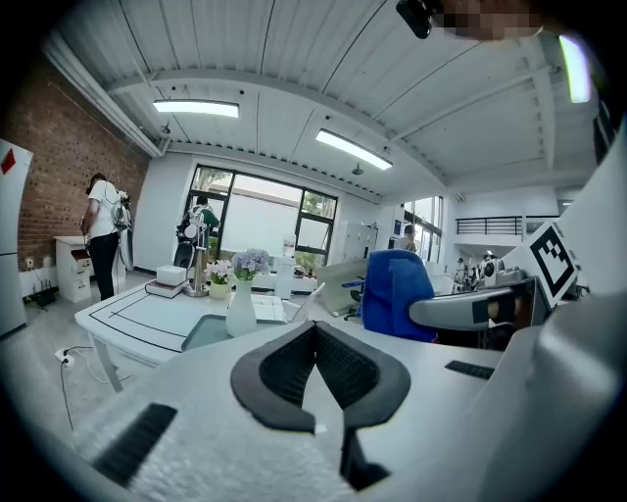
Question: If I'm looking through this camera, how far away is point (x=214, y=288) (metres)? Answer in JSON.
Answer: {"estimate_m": 0.68}

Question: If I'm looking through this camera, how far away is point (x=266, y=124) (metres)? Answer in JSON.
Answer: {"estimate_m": 1.85}

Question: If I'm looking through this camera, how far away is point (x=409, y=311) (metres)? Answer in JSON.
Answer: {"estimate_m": 0.12}

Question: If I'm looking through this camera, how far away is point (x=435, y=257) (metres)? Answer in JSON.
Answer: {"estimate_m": 5.70}

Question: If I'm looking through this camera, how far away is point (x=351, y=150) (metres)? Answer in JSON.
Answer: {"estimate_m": 1.77}

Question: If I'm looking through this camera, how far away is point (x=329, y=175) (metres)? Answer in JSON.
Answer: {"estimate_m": 3.33}

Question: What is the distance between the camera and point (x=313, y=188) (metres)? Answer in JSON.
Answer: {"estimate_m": 3.54}

